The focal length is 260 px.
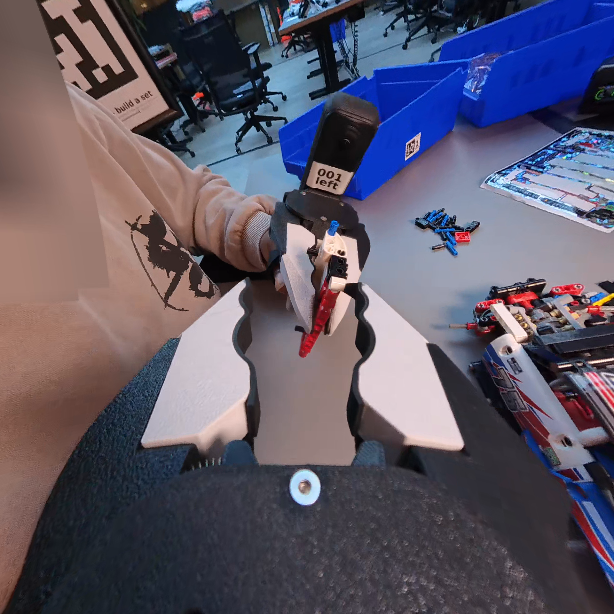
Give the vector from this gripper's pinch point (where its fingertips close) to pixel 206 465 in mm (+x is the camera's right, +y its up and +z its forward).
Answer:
(-25, -55, -87)

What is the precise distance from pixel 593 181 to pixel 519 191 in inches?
3.05

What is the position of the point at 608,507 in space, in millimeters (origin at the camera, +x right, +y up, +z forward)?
(159, -105, 135)

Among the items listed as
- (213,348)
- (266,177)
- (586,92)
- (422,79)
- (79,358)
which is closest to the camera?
(213,348)

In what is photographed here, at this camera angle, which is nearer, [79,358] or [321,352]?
[79,358]

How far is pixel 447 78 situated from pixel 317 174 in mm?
368

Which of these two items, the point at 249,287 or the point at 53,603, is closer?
the point at 53,603

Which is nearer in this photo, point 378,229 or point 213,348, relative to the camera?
point 213,348

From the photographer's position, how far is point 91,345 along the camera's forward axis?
0.211m

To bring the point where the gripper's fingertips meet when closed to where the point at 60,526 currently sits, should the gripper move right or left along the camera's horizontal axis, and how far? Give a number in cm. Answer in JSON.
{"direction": "left", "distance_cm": 4.5}

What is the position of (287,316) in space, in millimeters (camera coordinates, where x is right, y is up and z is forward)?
(-26, -12, 341)

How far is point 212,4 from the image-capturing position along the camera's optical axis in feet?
15.676

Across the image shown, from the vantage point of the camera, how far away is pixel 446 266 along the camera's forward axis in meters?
0.318

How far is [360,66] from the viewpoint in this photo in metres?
3.469

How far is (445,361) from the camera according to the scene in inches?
3.26

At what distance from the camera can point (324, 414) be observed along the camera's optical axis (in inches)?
9.89

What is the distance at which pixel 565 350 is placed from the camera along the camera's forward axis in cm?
18.1

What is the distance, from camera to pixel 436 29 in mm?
3289

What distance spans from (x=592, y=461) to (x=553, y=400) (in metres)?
0.038

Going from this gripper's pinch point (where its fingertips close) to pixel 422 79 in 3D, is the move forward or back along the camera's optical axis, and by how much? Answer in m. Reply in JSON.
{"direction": "forward", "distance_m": 0.350}

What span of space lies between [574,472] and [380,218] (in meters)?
0.354

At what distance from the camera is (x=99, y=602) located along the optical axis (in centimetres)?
3.7

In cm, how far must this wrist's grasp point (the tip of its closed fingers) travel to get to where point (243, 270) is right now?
26.6

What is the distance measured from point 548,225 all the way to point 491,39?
51.5 centimetres

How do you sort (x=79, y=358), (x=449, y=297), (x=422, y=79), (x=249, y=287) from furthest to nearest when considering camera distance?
(x=422, y=79)
(x=449, y=297)
(x=79, y=358)
(x=249, y=287)

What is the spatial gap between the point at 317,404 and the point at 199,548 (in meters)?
0.226

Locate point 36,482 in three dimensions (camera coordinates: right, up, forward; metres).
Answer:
(-0.180, -0.117, 0.172)
